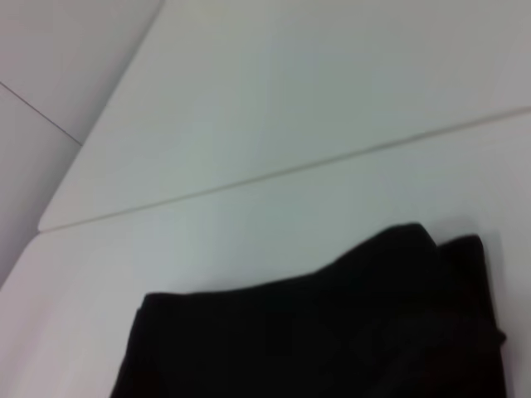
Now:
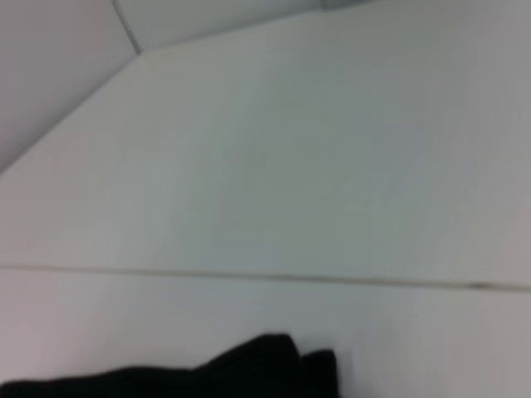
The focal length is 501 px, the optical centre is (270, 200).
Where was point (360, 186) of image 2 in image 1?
[444, 33]
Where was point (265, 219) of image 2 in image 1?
[347, 100]
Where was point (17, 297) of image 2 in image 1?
[136, 237]
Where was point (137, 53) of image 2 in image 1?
out of view
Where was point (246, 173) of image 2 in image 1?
[315, 62]
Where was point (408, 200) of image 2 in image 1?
[503, 29]
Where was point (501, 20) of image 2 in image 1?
out of view
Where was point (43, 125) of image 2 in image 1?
[109, 83]
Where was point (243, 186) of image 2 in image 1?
[315, 76]
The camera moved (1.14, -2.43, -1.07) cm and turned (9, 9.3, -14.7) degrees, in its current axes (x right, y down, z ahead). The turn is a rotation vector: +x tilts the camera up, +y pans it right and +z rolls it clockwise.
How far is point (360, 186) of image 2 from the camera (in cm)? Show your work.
In image 1: (444, 33)
Lens distortion: small
Without the rotation = (444, 33) rotated by (-9, -9.3, 14.7) degrees = (377, 157)
Disparity in y = 157 - 186 = -29 px
Pixels from centre = 157 - 200 = -43 px
Depth = (focal length * move down - pixels from centre * move ahead) / disparity = (501 * (-2.43) - (-43) * (-1.07)) / (-29) = (-1217.43 - 46.01) / (-29) = -1263.44 / (-29) = 43.6 cm
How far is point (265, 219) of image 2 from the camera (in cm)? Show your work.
In image 1: (347, 100)
Lens distortion: small
Without the rotation = (347, 100) rotated by (-9, -9.3, 14.7) degrees = (277, 192)
Disparity in y = 192 - 219 = -27 px
Pixels from centre = 192 - 200 = -8 px
Depth = (focal length * move down - pixels from centre * move ahead) / disparity = (501 * (-2.43) - (-8) * (-1.07)) / (-27) = (-1217.43 - 8.56) / (-27) = -1225.99 / (-27) = 45.4 cm
